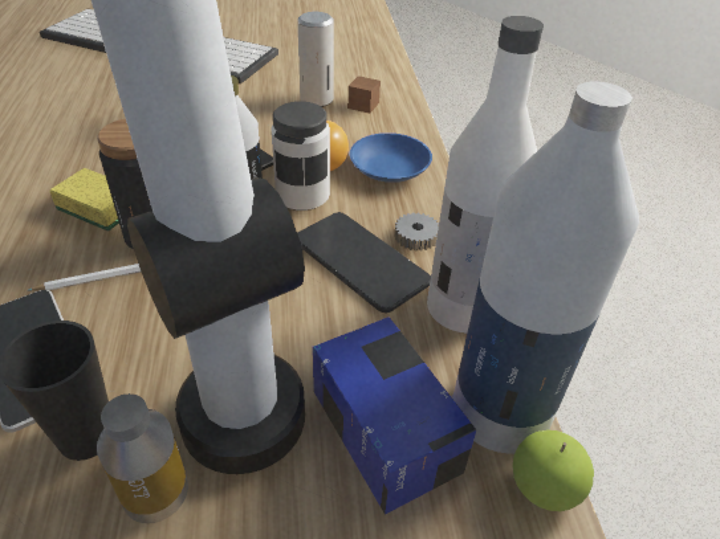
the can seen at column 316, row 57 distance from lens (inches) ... 35.1
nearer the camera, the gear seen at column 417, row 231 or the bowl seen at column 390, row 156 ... gear
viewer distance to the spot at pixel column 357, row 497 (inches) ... 19.4
